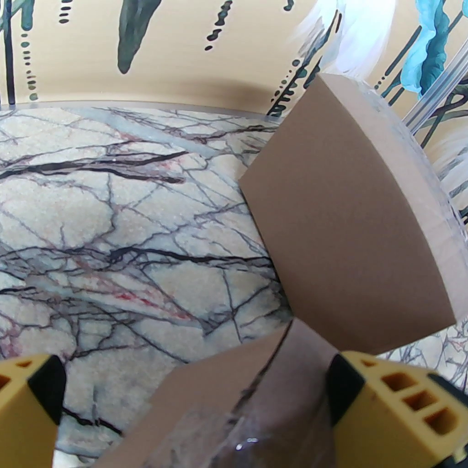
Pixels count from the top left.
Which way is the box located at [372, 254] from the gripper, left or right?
right
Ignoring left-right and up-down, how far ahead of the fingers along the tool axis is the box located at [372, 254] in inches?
3.9
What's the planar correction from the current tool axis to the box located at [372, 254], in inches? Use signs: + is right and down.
[5.5, 1.1]
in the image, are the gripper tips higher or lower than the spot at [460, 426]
higher
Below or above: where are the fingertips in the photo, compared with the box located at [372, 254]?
below
